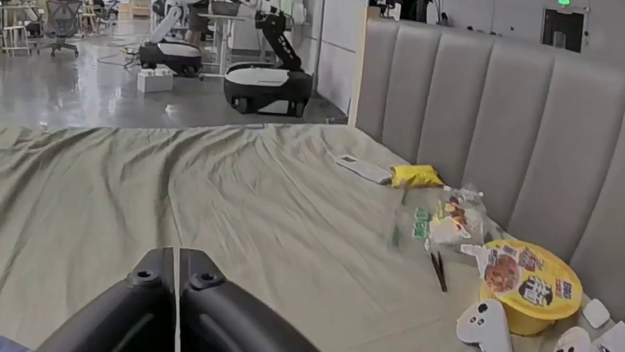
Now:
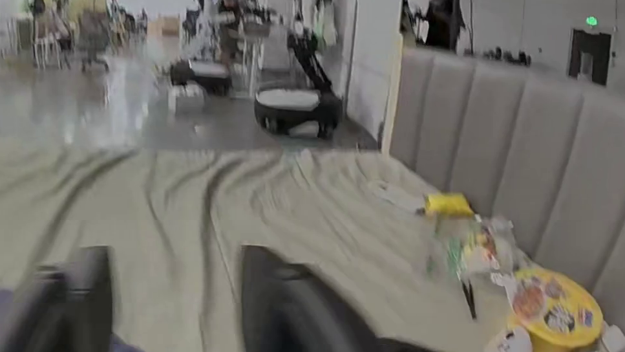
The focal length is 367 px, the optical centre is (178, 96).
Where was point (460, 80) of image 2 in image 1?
[425, 48]
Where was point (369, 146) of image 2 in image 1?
[338, 121]
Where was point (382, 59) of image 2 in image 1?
[351, 35]
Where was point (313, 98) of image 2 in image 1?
[282, 75]
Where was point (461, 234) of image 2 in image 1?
[429, 204]
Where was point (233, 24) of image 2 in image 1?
[202, 4]
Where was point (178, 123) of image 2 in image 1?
[148, 105]
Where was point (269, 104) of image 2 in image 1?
[238, 82]
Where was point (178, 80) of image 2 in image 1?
[148, 62]
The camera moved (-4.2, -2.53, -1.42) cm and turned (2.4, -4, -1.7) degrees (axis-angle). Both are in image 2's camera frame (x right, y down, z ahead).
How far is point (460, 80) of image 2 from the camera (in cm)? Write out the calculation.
Match in image 1: (425, 48)
Lens distortion: too large to triangulate
Estimated depth ~ 73.7 cm
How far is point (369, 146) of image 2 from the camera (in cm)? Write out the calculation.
Match in image 1: (338, 121)
Lens distortion: too large to triangulate
Estimated depth ~ 253.6 cm
